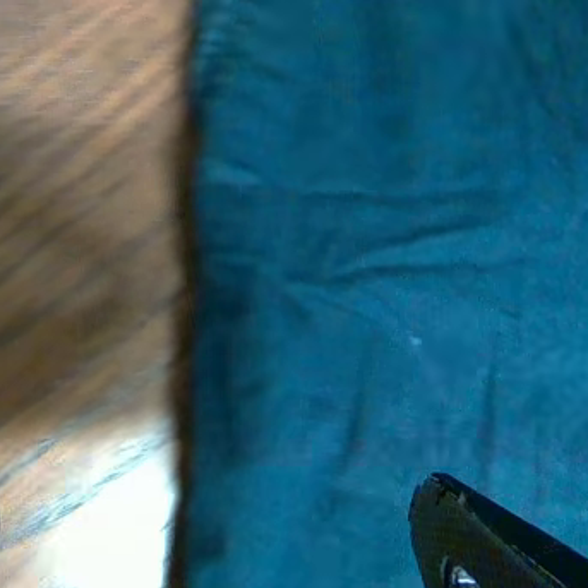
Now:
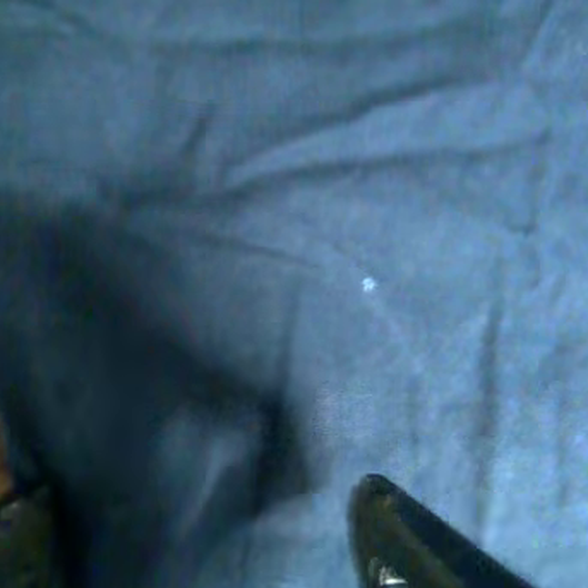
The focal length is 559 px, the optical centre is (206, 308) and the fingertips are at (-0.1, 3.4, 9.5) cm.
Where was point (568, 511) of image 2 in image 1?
[542, 509]
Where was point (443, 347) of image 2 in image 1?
[461, 386]
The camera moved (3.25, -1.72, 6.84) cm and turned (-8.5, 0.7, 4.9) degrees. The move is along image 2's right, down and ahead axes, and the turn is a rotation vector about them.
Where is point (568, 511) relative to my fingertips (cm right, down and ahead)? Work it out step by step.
In image 1: (542, 509)
Lens distortion: small
Without the rotation = (542, 509) rotated by (8.5, -0.7, -4.9) degrees = (532, 391)
Parallax in y = 391 - 511 = -120 px
Pixels from centre = 391 - 308 = 83 px
Depth = (focal length * move down - pixels from centre * move ahead) / parallax = (559 * (-1.72) - 83 * 6.84) / (-120) = (-961.48 - 567.72) / (-120) = -1529.2 / (-120) = 12.7 cm
Right of the camera = (x - centre x) * depth / focal length = (568 - 206) * 12.7 / 559 = 8.2 cm
Down from the camera = (y - centre y) * depth / focal length = (511 - 308) * 12.7 / 559 = 4.6 cm
From the fingertips = (right, down, depth) - fingertips = (8.2, 4.6, 12.7) - (-0.1, 3.4, 9.5) = (8.3, 1.2, 3.2) cm
Would closing now pinch that exact spot? no
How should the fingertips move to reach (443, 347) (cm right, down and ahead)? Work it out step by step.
In image 1: (461, 386)
Lens distortion: small
Without the rotation = (461, 386) rotated by (8.5, -0.7, -4.9) degrees = (453, 281)
Parallax in y = 281 - 347 = -66 px
Pixels from centre = 281 - 308 = -27 px
Depth = (focal length * move down - pixels from centre * move ahead) / parallax = (559 * (-1.72) - (-27) * 6.84) / (-66) = (-961.48 - (-184.68)) / (-66) = -776.8 / (-66) = 11.8 cm
Right of the camera = (x - centre x) * depth / focal length = (443 - 206) * 11.8 / 559 = 5.0 cm
Down from the camera = (y - centre y) * depth / focal length = (347 - 308) * 11.8 / 559 = 0.8 cm
From the fingertips = (right, down, depth) - fingertips = (5.0, 0.8, 11.8) - (-0.1, 3.4, 9.5) = (5.1, -2.6, 2.3) cm
Would closing now pinch that exact spot? no
